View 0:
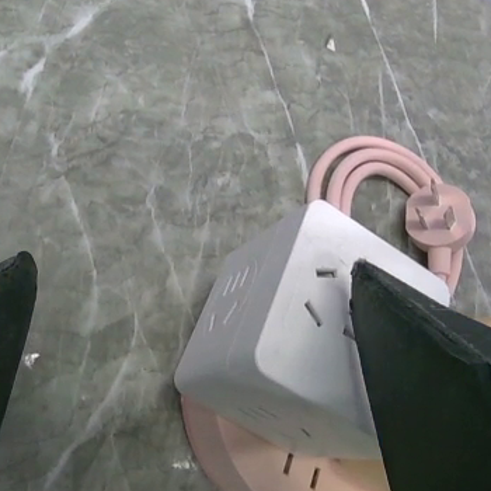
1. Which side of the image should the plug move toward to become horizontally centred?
Left.
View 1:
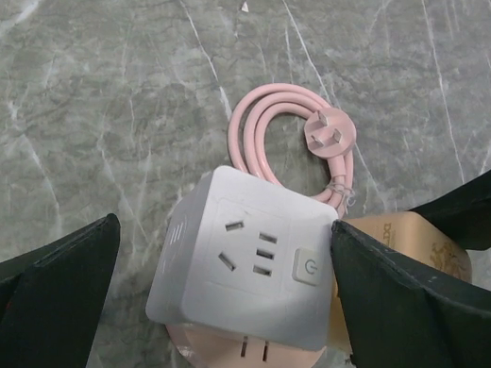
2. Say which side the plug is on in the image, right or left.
Right.
